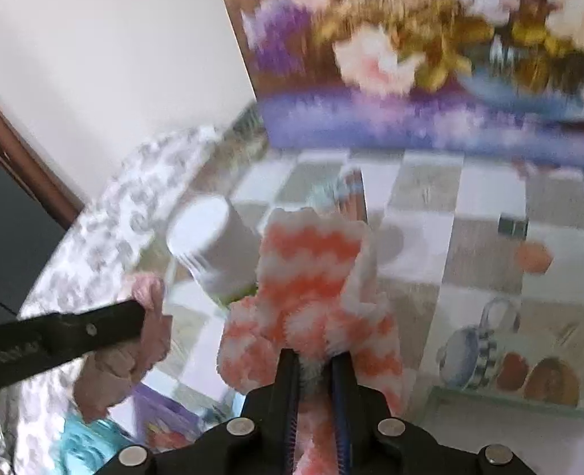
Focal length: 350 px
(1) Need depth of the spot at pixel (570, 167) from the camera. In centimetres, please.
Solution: 25 centimetres, roughly.
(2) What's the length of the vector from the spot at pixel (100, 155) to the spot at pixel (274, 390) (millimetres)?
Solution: About 987 millimetres, straight-line.
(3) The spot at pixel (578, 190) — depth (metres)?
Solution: Looks like 0.23 metres.
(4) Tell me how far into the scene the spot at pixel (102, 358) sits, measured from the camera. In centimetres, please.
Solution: Approximately 14 centimetres.
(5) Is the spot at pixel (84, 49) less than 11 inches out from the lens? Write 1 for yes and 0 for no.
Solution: 0
